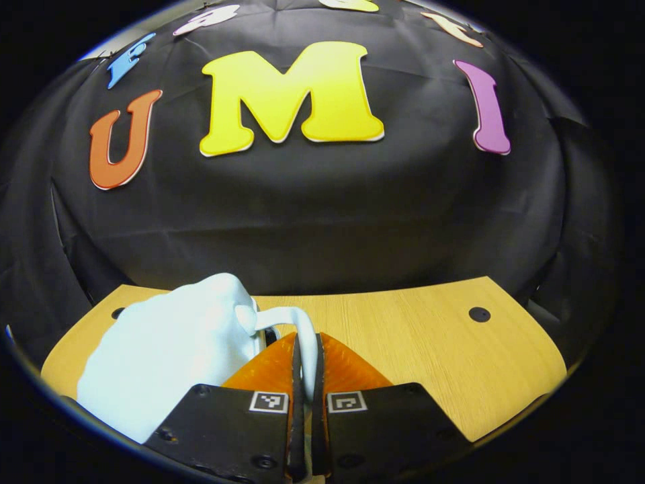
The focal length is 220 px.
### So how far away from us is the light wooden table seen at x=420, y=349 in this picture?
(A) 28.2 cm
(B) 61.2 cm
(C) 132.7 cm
A

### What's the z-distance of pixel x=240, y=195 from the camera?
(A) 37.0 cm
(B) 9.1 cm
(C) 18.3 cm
A

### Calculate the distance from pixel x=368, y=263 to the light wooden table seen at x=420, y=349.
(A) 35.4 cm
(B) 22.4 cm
B

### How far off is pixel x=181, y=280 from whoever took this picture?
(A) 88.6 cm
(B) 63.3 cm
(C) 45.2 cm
C

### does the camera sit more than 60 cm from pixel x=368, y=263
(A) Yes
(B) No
B

